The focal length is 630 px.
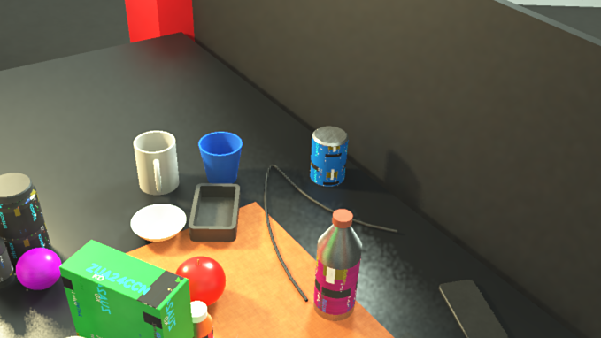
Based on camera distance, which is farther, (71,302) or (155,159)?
(155,159)

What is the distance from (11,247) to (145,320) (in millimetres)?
389

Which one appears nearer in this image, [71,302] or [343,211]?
[71,302]

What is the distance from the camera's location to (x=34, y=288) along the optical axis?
1045mm

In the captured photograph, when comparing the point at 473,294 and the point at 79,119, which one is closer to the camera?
the point at 473,294

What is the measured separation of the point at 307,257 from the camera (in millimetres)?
1152

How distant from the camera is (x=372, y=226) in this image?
122.3 cm

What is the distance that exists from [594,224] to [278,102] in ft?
3.018

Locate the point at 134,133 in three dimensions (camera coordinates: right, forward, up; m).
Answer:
(-0.378, 1.472, 0.082)

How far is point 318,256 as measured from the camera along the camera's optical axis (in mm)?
981

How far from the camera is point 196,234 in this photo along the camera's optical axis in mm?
1167

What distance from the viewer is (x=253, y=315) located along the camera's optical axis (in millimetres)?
1038

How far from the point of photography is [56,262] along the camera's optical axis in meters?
1.056

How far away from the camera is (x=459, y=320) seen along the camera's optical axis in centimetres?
103.2

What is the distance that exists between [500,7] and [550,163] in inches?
10.47

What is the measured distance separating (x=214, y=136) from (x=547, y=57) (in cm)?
68.0

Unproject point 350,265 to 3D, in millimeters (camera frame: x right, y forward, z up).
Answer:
(76, 963, -148)
